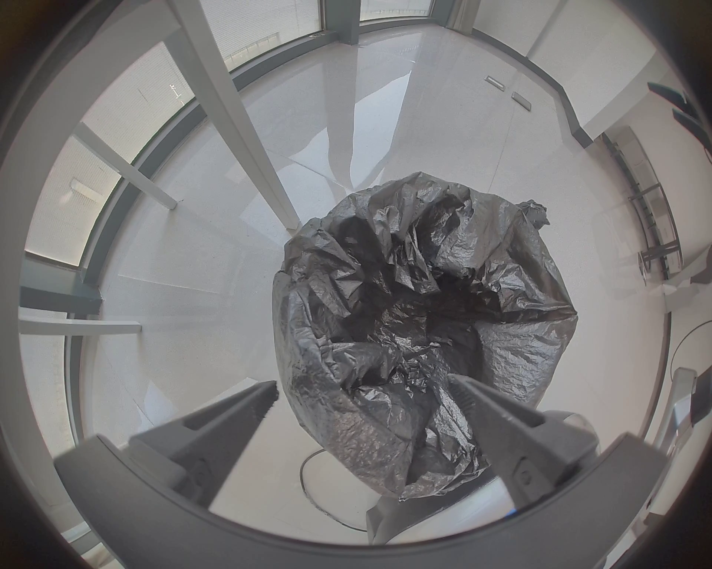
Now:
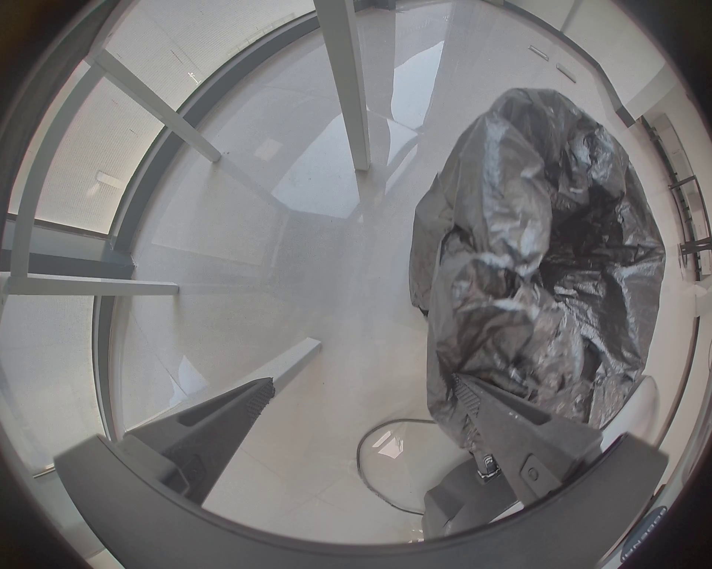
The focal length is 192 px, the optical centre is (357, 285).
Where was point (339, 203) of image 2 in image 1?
[272, 258]
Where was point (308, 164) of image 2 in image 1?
[249, 219]
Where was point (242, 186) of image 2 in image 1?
[194, 236]
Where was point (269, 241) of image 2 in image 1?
[215, 290]
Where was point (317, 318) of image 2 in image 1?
[255, 360]
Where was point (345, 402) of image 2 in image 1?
[284, 431]
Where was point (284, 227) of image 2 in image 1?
[228, 278]
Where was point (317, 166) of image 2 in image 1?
[257, 221]
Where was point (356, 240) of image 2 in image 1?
hidden
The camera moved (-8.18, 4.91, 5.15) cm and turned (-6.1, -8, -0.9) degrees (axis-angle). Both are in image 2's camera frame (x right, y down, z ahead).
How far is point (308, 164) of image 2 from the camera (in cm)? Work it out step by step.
Match in image 1: (249, 219)
Lens distortion: too large to triangulate
Depth ≈ 32.6 cm
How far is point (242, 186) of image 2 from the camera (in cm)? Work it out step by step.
Match in image 1: (194, 236)
Lens distortion: too large to triangulate
Depth ≈ 33.9 cm
